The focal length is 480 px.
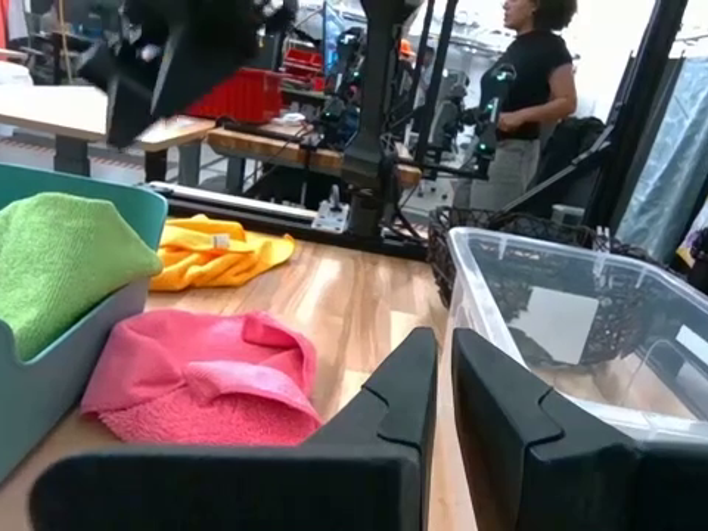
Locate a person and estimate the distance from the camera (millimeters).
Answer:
(528, 81), 1992 millimeters

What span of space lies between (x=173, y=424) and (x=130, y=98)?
0.694 ft

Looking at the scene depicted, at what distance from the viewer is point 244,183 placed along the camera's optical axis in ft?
7.320

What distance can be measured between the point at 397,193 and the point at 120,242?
46.7 centimetres

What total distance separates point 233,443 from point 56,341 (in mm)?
114

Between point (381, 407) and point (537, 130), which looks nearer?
point (381, 407)

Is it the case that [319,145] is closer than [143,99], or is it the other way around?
[143,99]

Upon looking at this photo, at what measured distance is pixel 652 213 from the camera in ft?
9.558

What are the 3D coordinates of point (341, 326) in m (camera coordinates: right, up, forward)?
(-0.012, -0.065, 0.515)

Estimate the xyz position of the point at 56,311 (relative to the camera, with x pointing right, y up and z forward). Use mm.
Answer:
(-181, -29, 311)

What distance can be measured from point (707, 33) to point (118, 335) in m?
3.522

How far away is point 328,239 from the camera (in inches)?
29.97

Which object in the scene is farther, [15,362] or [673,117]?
[673,117]

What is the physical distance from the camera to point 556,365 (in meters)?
0.418

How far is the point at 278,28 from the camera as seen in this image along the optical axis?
322 mm

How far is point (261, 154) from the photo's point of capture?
178.0 centimetres

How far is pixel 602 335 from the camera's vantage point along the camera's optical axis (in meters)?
0.406

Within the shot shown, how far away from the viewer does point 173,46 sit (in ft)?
0.954
